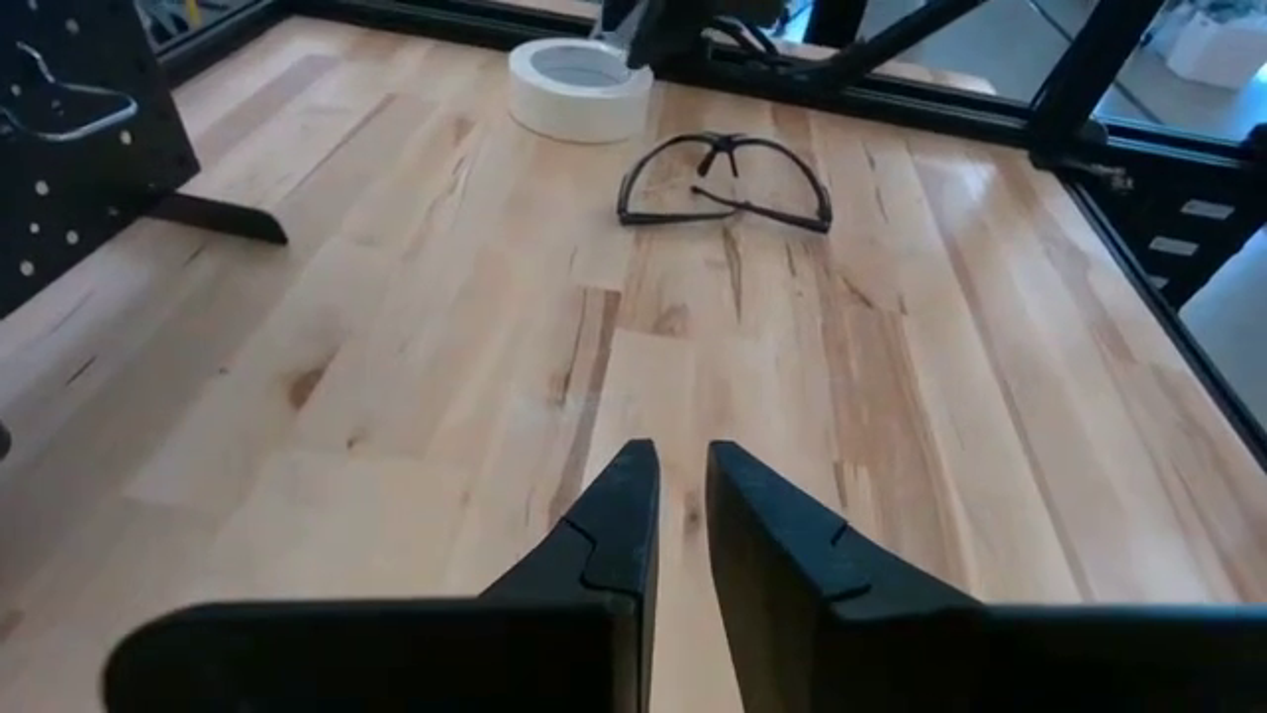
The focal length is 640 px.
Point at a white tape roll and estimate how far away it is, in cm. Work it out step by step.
Pixel: (579, 96)
Edges: (511, 91), (650, 91)
Size in pixels = 650 - 511 = 139 px
Real size: about 10.7 cm
Depth = focal length * real size / size in pixels = 640 * 10.7 / 139 = 49.3 cm
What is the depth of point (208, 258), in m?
0.349
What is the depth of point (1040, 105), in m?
0.604
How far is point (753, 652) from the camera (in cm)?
8.1
